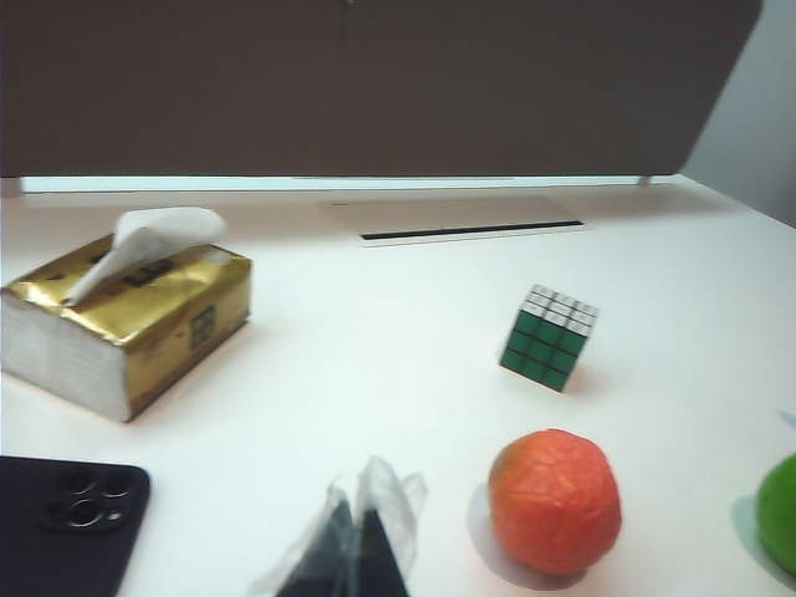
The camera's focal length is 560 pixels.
**Question:** What's the sideways correction so the jaws line up with the cube near <554, 323> (centimetres)?
**Answer:** right by 12.0

**Question:** How much lateral travel brings the tool tip in line with the gold tissue box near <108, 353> (centimetres)?
**Answer:** left by 16.0

**Question:** Estimate how much forward motion is left before the fingertips draw even with the cube near <554, 323>. (in centimetres) Digits only.
**Answer:** 31.4

**Question:** Could you estimate how far the phone is from the fingertips of the gripper (centimetres)? Digits only.
**Answer:** 24.3

**Question:** Please estimate how far the gold tissue box lies ahead of the gripper tips along its pointing axis. (in centimetres) Digits only.
**Answer:** 19.6

